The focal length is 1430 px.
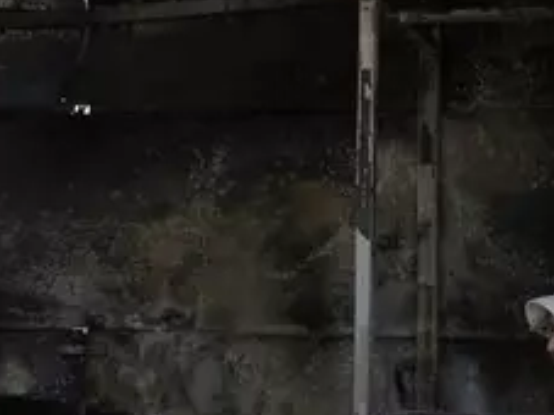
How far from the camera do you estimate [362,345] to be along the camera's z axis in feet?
14.4

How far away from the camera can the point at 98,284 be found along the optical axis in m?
6.07

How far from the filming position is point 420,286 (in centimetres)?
554

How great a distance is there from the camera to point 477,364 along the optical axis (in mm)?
5564

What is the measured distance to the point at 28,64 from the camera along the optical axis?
243 inches

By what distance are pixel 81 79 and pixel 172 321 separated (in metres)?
1.10

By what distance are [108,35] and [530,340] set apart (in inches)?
85.2

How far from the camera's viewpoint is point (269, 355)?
5.84m

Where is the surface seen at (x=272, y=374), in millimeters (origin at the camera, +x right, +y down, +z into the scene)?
(-19, 678, 5828)

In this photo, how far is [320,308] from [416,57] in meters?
1.05

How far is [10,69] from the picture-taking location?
6.19 metres

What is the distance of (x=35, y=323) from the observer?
6119mm

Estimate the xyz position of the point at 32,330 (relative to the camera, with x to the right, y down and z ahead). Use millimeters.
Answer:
(-1052, 532, 6120)

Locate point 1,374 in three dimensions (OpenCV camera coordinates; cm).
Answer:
(-120, 73, 615)

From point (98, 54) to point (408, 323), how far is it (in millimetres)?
1746

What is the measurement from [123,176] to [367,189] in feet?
6.10

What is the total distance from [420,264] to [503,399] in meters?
0.59

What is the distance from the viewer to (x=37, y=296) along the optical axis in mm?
6133
